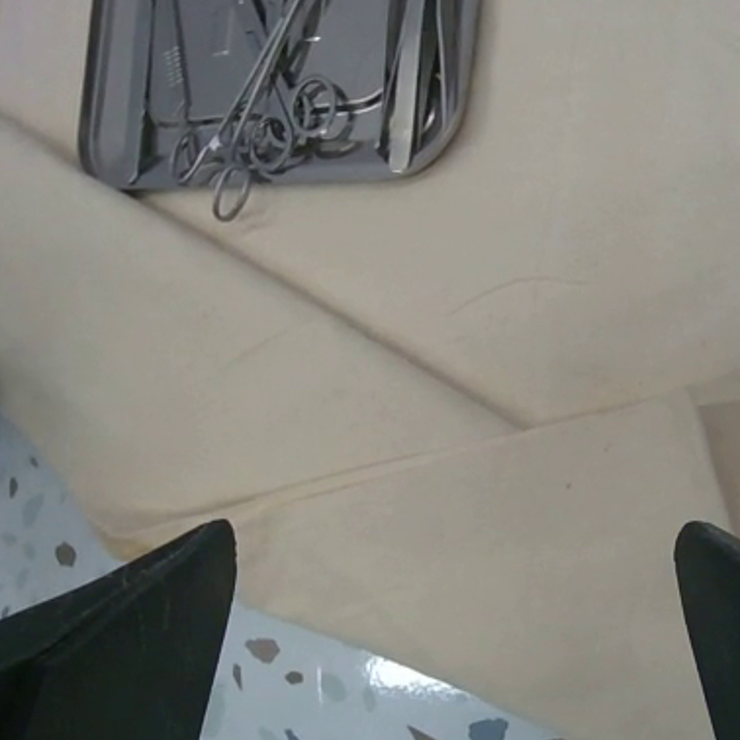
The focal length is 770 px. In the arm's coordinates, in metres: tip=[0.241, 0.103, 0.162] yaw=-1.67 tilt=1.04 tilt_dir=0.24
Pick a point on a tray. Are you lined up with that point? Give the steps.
Tray: pixel (136, 85)
Spot straight below the gripper: (656, 525)
Offset right in the image: about -0.273 m
Offset up in the image: about 0.232 m
Image right, in the arm's axes = (cos(yaw), sin(yaw)) = (cos(-1.67), sin(-1.67)) = (-0.099, -0.995)
Image up, in the arm's axes = (-sin(yaw), cos(yaw)) = (0.995, -0.099)
Move = offset right * image right + offset up * image up = -0.273 * (-0.099, -0.995) + 0.232 * (0.995, -0.099) = (0.258, 0.249) m
Goal = tip + move = (0.241, 0.103) + (0.258, 0.249) = (0.499, 0.352) m
Length of the move = sqrt(0.258^2 + 0.249^2) = 0.359 m
Lined up (within 0.02 m)? 0.359 >= 0.02, so no
